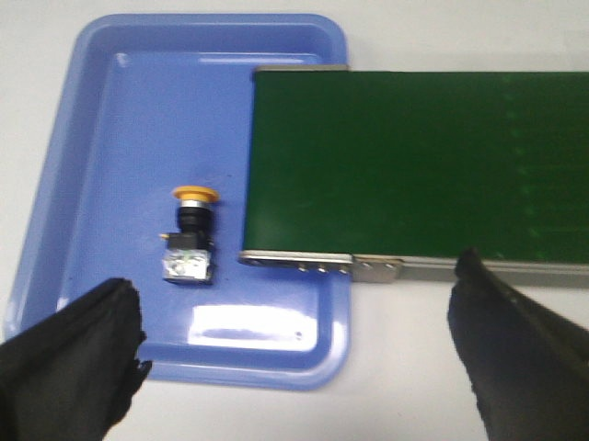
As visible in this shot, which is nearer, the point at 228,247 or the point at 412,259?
the point at 412,259

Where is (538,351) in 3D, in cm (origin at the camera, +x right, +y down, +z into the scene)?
(4.0, 2.5, 7.4)

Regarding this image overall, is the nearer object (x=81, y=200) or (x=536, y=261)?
(x=536, y=261)

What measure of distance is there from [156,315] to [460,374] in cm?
24.0

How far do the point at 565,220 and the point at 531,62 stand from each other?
201 millimetres

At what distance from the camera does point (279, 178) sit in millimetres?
332

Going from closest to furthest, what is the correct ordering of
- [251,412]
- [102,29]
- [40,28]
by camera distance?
1. [251,412]
2. [102,29]
3. [40,28]

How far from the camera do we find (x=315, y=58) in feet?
1.465

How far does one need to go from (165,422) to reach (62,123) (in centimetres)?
26.9

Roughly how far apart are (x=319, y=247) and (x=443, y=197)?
0.094m

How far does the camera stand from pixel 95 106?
440mm

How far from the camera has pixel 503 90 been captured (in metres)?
0.347

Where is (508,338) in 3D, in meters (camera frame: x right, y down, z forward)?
(0.039, 0.025, 0.083)

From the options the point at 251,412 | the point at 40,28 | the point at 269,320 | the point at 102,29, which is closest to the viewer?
the point at 251,412

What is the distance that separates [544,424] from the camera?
7.3 cm

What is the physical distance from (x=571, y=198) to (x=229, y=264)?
0.259 meters

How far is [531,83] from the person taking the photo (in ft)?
1.142

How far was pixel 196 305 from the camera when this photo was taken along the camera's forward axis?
368 mm

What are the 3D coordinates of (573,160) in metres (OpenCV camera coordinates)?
(0.197, -0.028, 0.322)

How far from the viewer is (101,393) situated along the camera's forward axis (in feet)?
0.285

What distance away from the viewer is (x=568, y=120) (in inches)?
13.14

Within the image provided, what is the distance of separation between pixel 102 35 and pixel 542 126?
15.87 inches

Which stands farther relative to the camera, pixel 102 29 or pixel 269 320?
pixel 102 29
